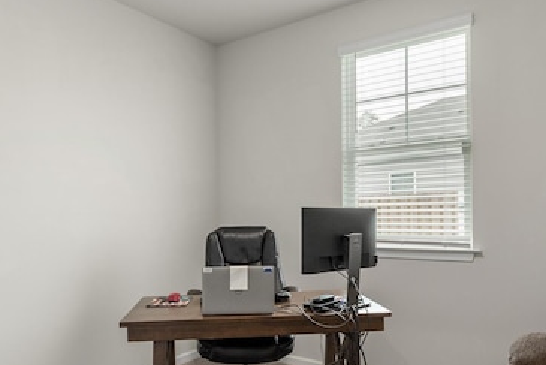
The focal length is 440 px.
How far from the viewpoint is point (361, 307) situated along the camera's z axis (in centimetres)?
208

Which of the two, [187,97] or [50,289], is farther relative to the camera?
[187,97]

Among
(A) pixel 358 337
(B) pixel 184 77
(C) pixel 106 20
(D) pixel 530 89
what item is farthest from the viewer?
(B) pixel 184 77

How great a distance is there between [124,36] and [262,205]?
166cm

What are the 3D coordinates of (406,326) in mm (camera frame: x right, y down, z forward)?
(917, 999, 2951)

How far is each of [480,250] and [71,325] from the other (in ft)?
8.74

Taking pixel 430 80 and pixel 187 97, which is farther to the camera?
pixel 187 97

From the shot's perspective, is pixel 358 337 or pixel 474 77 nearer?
pixel 358 337

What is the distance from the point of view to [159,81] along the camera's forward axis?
3.56 meters

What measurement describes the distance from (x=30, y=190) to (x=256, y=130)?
1810mm

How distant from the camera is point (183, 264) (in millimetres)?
3647

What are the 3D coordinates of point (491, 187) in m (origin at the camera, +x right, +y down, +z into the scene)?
(1.34, 0.04, 2.70)

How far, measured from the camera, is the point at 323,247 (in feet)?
6.64

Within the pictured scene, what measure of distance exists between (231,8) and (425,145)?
1759mm

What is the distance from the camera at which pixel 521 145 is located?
2625 mm

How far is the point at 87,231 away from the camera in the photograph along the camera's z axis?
295 cm

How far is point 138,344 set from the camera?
10.7 ft

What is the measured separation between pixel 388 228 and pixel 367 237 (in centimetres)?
94

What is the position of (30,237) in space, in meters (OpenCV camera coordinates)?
(-1.47, 0.34, 2.63)

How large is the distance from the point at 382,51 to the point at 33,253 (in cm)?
268

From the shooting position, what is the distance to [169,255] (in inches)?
139

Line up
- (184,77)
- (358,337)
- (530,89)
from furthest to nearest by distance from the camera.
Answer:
(184,77) → (530,89) → (358,337)

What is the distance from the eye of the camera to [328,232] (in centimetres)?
205
